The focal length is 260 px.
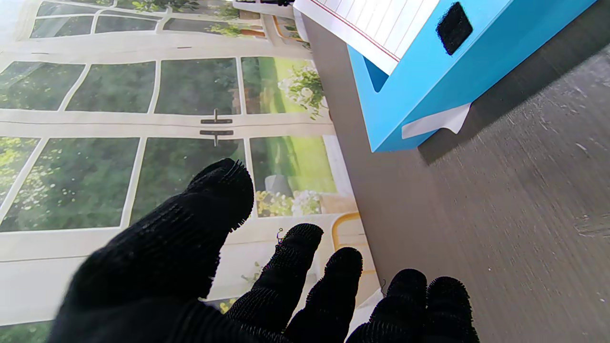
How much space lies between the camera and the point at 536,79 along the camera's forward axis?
17.5 cm

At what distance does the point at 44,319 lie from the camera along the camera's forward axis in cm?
34.0

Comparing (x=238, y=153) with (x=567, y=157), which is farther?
(x=238, y=153)

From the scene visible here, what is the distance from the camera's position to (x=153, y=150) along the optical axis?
19.96 inches

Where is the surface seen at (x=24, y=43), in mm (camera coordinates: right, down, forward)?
(-649, -329, 602)

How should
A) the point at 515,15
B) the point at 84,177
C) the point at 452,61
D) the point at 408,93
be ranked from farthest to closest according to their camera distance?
the point at 84,177 → the point at 408,93 → the point at 452,61 → the point at 515,15

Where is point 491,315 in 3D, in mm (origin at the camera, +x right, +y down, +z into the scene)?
(172, 118, 229)

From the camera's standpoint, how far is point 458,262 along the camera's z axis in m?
0.27

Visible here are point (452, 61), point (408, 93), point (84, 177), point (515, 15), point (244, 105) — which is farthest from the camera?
point (244, 105)

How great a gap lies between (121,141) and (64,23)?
457 millimetres

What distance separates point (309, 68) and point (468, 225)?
0.60m

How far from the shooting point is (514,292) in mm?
205

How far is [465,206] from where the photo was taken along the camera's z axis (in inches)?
9.84

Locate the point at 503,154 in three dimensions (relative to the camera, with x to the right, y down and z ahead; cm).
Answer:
(16.4, -2.2, 20.6)

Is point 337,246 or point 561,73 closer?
point 561,73

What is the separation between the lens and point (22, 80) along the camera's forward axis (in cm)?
53.7

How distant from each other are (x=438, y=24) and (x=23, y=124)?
2.221ft

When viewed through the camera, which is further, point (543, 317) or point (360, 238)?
point (360, 238)

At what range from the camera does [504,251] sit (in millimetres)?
212

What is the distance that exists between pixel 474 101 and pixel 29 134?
2.260 ft

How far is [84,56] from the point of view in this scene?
610 millimetres

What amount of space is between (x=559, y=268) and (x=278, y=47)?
0.76 m

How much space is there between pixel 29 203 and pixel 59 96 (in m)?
0.26
